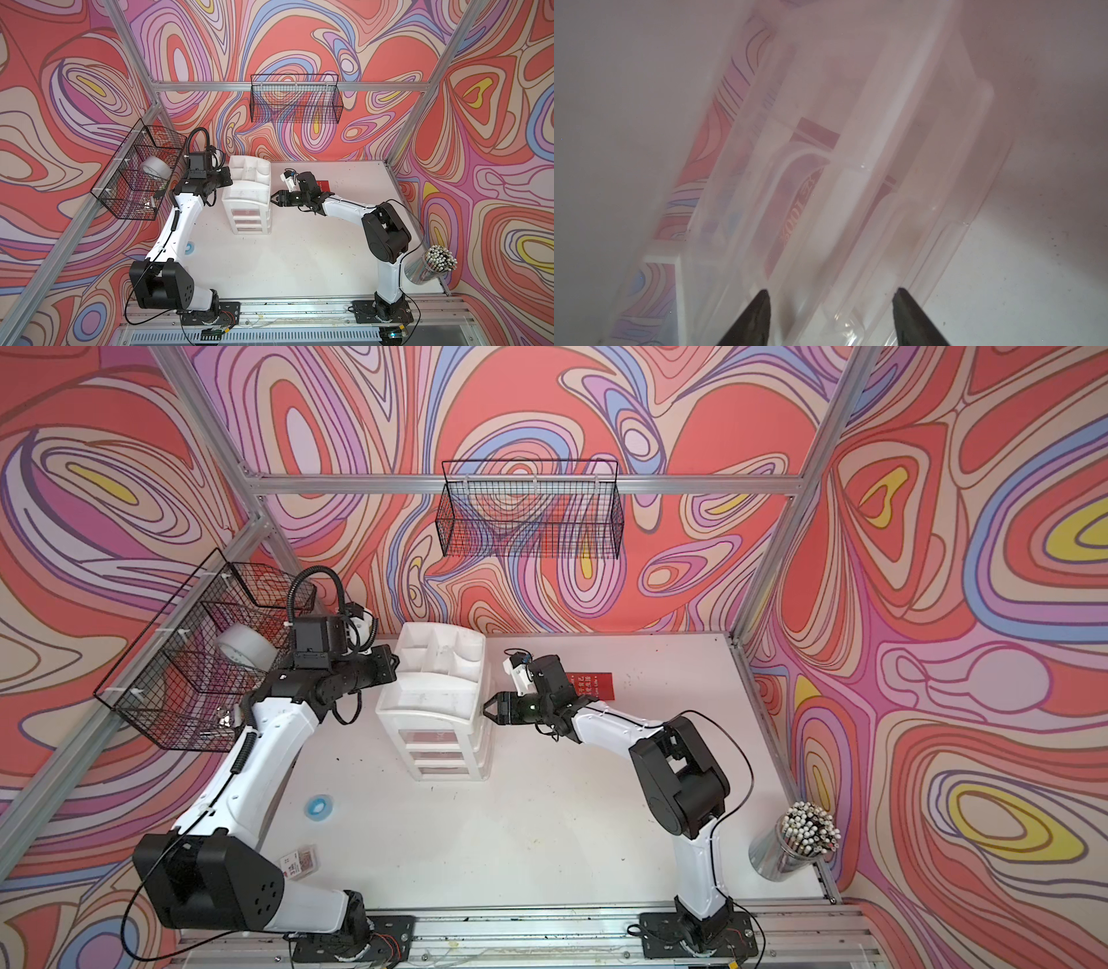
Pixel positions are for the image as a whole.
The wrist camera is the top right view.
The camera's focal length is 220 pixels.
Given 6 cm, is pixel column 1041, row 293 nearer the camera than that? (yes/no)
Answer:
No
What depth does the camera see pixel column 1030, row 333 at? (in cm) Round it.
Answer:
Looks like 14 cm.
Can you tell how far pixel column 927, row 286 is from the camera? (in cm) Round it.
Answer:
Roughly 19 cm from the viewpoint.
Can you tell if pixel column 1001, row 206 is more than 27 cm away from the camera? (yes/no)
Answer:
No
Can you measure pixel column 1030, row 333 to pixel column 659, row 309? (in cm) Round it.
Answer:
Around 78 cm.
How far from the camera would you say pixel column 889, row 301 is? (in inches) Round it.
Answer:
It's about 6 in away.
